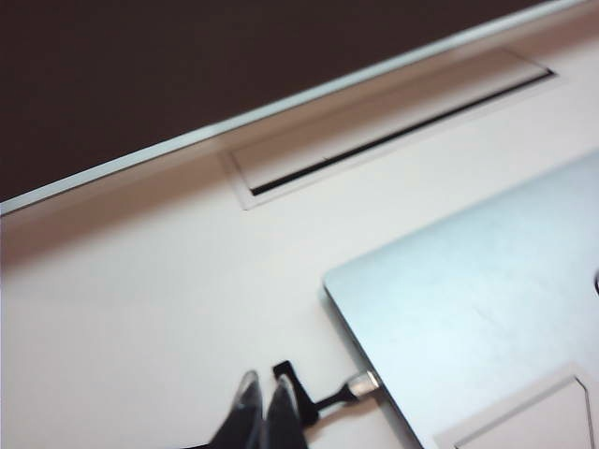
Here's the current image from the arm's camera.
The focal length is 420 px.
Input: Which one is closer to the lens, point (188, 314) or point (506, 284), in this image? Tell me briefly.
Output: In the comparison between point (188, 314) and point (506, 284), the closer to the camera is point (506, 284).
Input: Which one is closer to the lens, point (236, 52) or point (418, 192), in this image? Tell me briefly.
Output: In the comparison between point (236, 52) and point (418, 192), the closer to the camera is point (418, 192).
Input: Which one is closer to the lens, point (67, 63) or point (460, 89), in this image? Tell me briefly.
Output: In the comparison between point (67, 63) and point (460, 89), the closer to the camera is point (67, 63).
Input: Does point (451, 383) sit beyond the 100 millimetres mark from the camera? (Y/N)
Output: Y
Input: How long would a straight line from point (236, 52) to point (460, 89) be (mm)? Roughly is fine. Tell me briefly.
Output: The distance separating point (236, 52) and point (460, 89) is roughly 263 millimetres.
